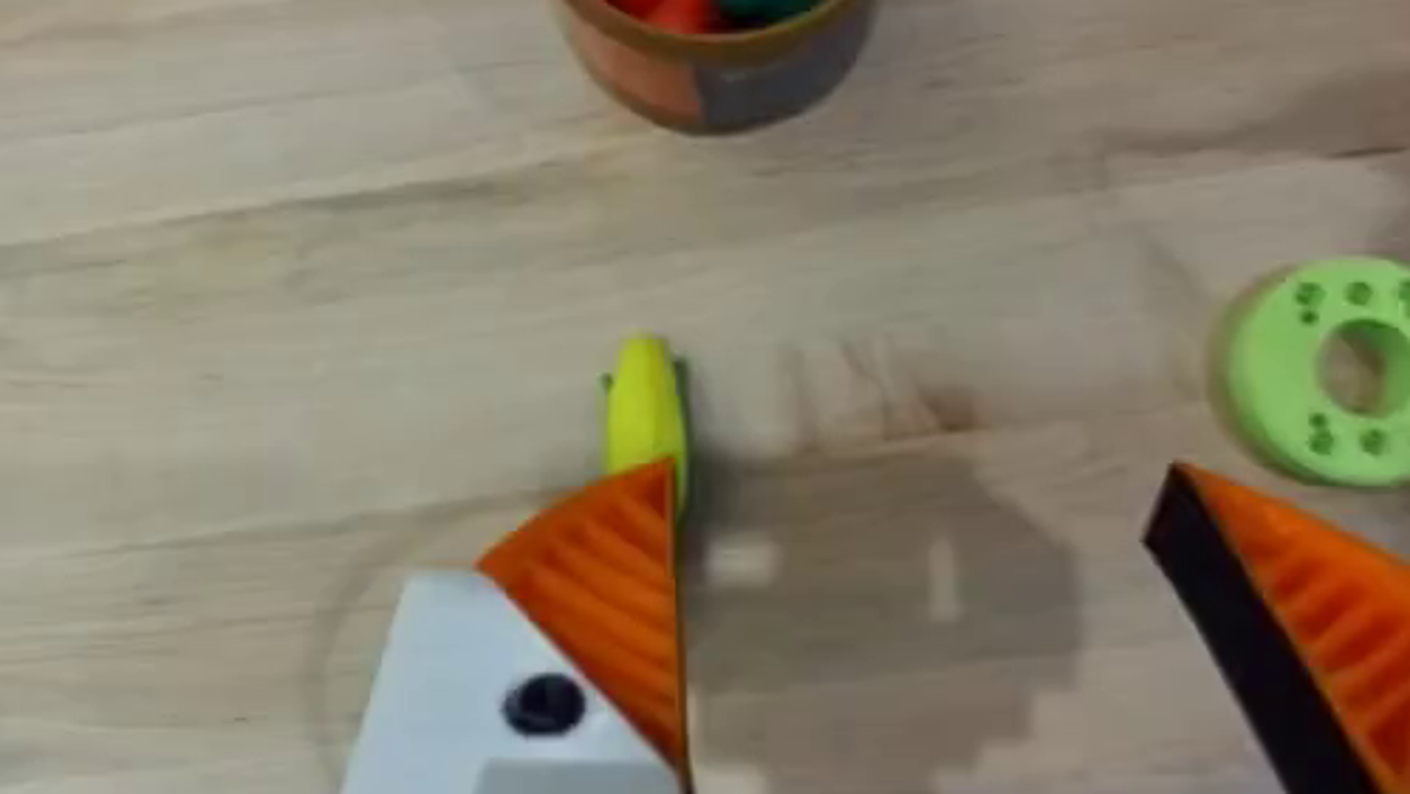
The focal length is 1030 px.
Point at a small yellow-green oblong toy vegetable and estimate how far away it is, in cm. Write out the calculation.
Position in the image: (642, 411)
Edge pixels: (606, 428), (688, 428)
Size in pixels = 688 - 606 = 82 px
Real size ≈ 3.2 cm
Depth = focal length * real size / size in pixels = 1030 * 3.2 / 82 = 40.2 cm
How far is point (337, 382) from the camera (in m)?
0.437
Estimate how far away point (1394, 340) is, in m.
0.400
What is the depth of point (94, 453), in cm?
44.1
